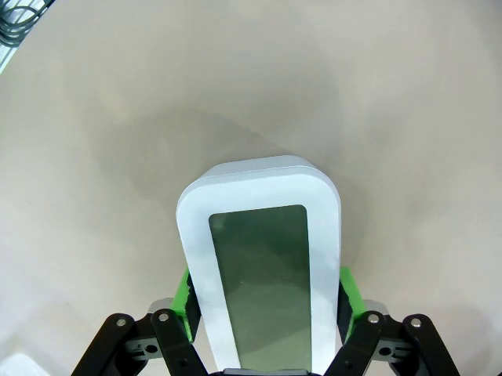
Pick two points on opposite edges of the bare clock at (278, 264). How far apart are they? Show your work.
Physical size ≈ 5.9 cm
Edge pixels: (188, 264), (339, 264)
Apparent size = 339 - 188 = 151 px
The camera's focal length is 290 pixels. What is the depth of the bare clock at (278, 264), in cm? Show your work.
Distance = focal length · physical size / apparent size = 290 · 5.9 / 151 = 11.3 cm
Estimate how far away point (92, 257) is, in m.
0.156
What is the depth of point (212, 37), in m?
0.117
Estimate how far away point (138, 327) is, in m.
0.093
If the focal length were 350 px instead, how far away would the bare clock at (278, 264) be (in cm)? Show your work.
Distance = focal length · physical size / apparent size = 350 · 5.9 / 151 = 13.7 cm
